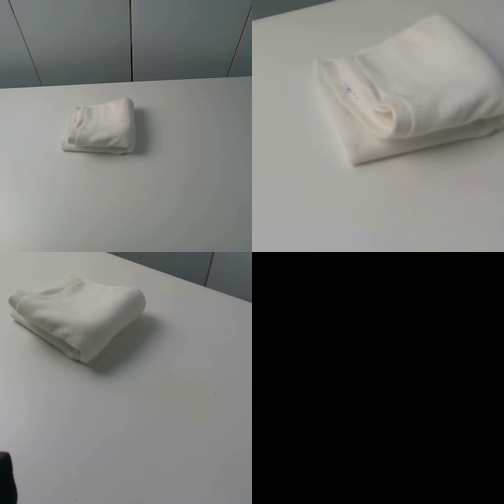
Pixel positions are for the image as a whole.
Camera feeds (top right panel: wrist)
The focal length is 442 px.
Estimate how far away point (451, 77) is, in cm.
49.2
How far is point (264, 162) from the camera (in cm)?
48.2
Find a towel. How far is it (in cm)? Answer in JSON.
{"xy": [415, 88], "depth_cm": 50.0}
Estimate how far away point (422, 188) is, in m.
0.460
